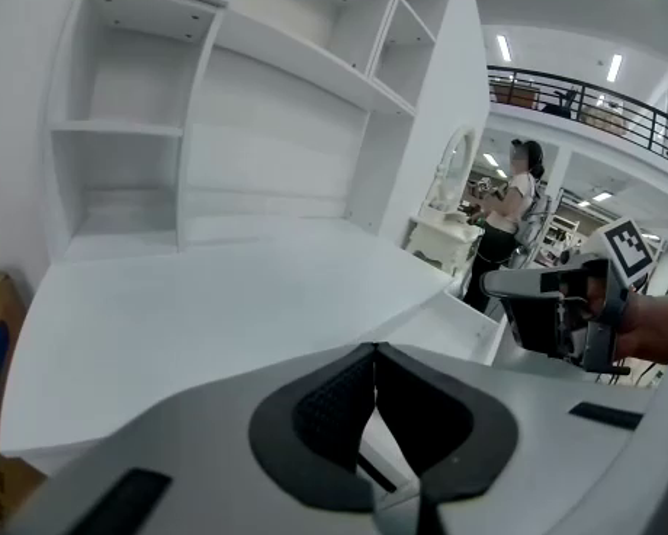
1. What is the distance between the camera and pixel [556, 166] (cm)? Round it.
Depth: 222 cm.
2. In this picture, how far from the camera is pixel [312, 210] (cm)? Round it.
Maybe 92 cm.
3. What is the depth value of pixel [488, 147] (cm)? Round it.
362 cm, roughly.
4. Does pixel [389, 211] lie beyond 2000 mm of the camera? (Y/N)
N.
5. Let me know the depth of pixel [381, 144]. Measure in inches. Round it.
That's 32 in.
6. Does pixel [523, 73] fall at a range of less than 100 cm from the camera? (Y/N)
N.
